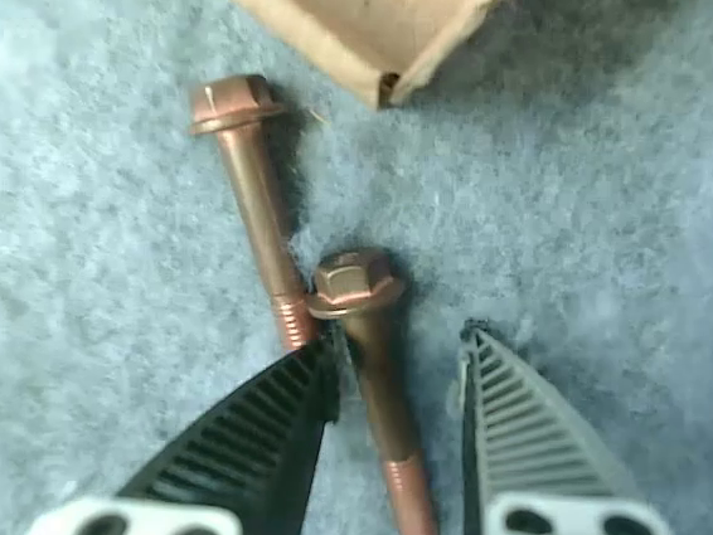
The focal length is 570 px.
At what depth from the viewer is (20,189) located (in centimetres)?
13.2

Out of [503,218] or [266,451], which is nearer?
[266,451]

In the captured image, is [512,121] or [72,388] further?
[72,388]

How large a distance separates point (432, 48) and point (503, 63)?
0.050 metres

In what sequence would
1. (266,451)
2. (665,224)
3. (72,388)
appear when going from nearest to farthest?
(266,451), (665,224), (72,388)

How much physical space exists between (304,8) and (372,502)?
0.114 m

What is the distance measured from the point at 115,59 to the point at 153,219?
1.37 inches

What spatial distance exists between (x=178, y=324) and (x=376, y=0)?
8.3 centimetres

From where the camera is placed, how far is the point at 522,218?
0.119 m

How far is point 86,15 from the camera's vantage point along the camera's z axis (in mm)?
121

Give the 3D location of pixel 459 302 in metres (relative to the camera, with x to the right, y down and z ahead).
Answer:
(0.023, 0.008, 0.125)

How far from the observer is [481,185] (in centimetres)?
11.8

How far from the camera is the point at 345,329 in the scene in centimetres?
12.1

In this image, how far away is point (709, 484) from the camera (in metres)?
0.127

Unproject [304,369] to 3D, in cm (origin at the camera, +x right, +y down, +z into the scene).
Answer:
(-1.1, 2.1, 11.6)

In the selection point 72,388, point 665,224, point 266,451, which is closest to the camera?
point 266,451

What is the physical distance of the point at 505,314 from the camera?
0.124 meters

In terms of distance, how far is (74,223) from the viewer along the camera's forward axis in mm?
132

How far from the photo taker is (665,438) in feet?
0.414

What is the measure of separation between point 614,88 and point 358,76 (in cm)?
6.7

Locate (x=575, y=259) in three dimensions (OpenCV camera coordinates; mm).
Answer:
(46, -2, 119)

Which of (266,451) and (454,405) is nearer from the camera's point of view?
(266,451)
